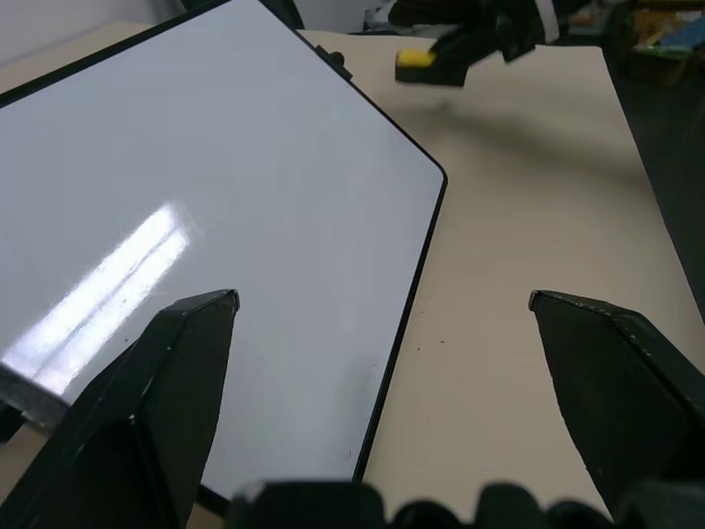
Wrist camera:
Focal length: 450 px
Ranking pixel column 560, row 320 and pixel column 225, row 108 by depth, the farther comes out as pixel column 225, row 108.
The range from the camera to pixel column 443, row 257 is 28.7 centimetres.
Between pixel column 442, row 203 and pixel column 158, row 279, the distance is 22.0 centimetres.
